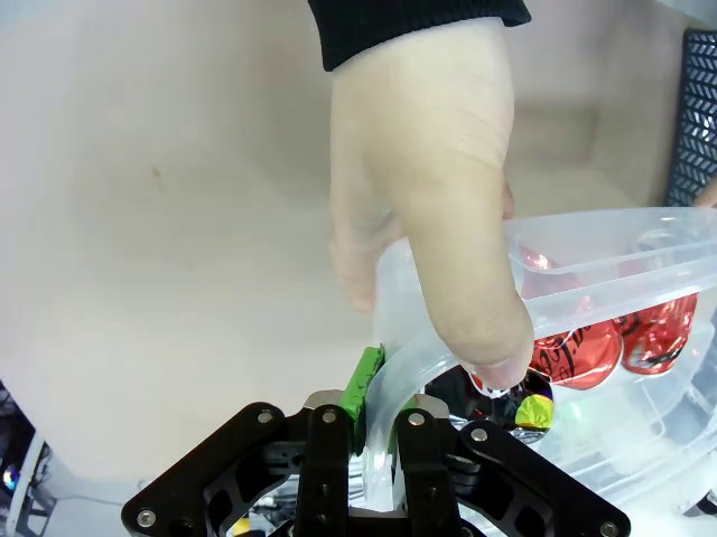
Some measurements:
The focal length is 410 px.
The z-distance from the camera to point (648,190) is 40.3 cm.
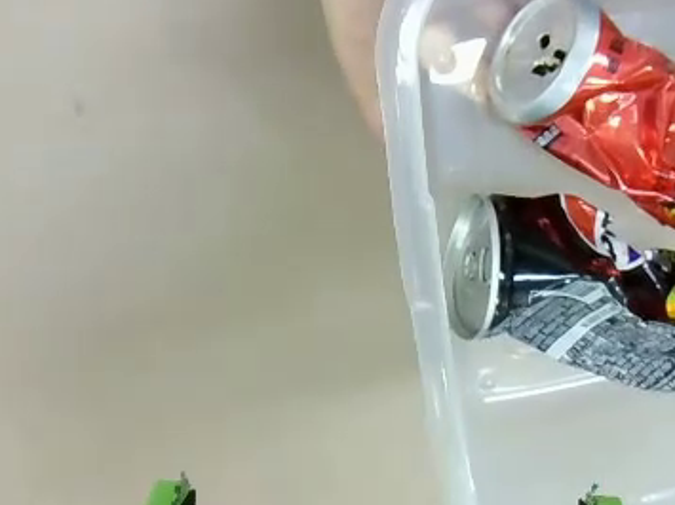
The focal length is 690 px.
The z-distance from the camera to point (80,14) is 35.2 cm.
